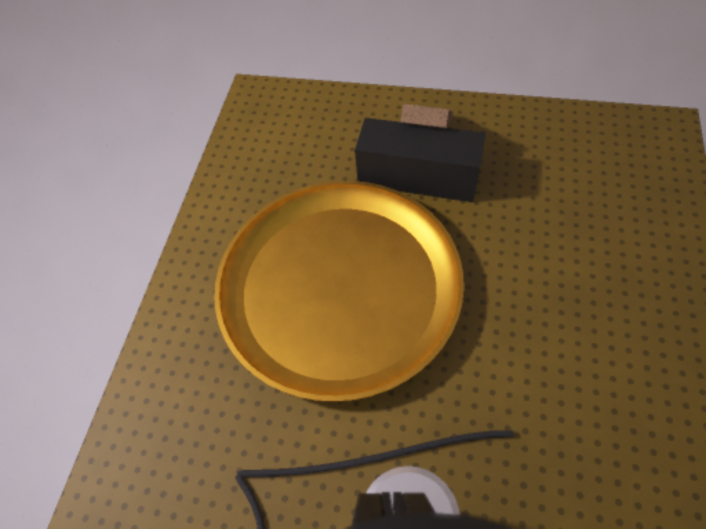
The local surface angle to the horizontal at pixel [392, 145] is 0°.
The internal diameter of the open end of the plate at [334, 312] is 21.3 cm.
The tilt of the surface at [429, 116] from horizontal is 45°.
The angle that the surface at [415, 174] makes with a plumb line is 0°.
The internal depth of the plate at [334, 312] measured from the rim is 1.6 cm.
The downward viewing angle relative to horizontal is 59°.
